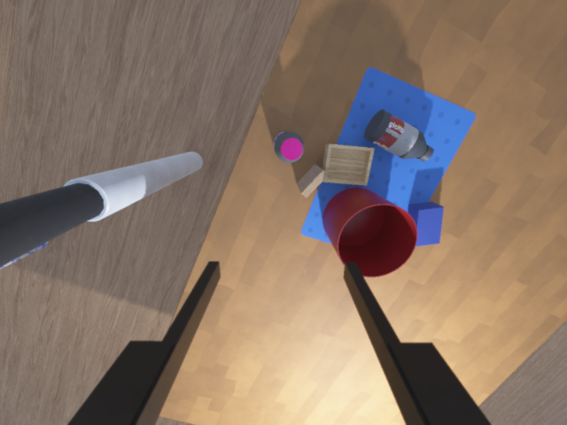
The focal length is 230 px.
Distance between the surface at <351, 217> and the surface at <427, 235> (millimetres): 233
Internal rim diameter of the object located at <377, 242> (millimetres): 138
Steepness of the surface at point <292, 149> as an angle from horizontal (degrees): 0
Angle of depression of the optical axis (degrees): 71
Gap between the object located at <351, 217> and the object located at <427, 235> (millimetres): 53
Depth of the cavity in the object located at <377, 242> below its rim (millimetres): 120
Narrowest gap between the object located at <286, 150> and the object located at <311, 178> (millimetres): 48
